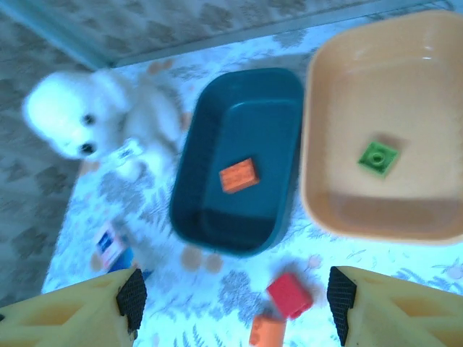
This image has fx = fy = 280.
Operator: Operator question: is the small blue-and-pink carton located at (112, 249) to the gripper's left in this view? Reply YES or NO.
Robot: YES.
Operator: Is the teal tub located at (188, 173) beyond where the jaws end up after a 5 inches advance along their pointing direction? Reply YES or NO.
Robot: YES.
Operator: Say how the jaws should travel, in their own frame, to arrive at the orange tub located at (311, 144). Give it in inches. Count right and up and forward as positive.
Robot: (3.6, -1.4, 9.4)
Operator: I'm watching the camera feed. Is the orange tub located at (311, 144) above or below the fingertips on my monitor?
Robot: Above.
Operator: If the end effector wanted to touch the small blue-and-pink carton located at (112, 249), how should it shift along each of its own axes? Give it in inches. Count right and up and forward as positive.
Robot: (-7.9, -9.6, 12.0)
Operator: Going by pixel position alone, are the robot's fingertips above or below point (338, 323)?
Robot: Above.
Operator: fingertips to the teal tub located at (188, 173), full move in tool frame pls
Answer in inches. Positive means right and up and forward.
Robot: (-2.5, -4.0, 11.8)
